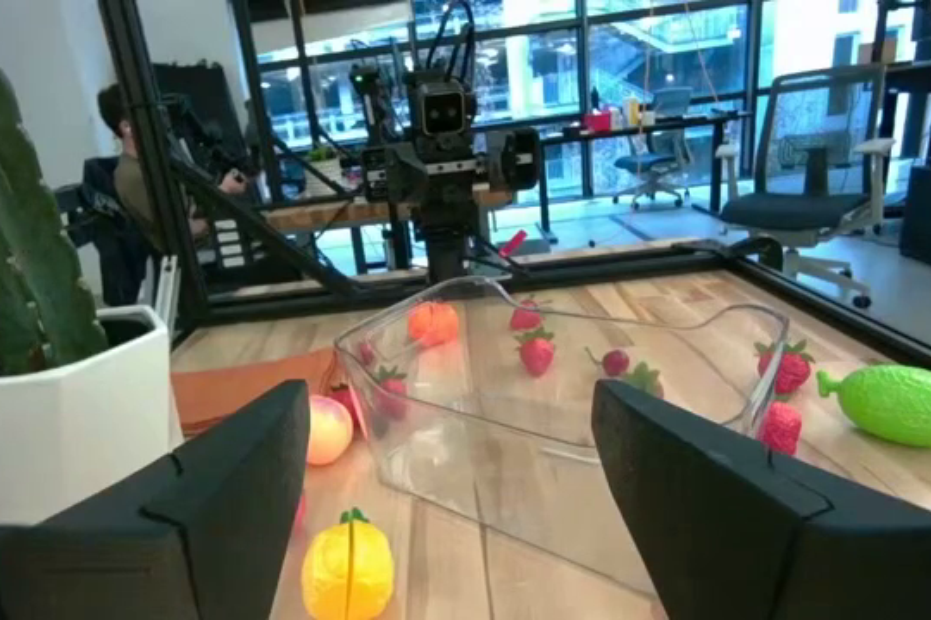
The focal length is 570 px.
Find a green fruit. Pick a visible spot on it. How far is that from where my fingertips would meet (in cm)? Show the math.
Where the fingertips would meet: at (468, 405), depth ≈ 10.9 cm
Green fruit: at (904, 403), depth ≈ 35.7 cm
Forward = object depth - fingertip depth = 35.7 - 10.9 = 24.8 cm
Right of the fingertips ≈ 30.4 cm
Down from the fingertips ≈ 4.2 cm
Distance = √(forward² + right² + down²) = √(24.8² + 30.4² + 4.2²) = 39.5 cm
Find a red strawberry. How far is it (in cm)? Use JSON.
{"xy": [537, 347], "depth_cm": 47.0}
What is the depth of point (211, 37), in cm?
348.9
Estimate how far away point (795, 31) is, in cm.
331.0
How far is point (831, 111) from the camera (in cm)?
237.6
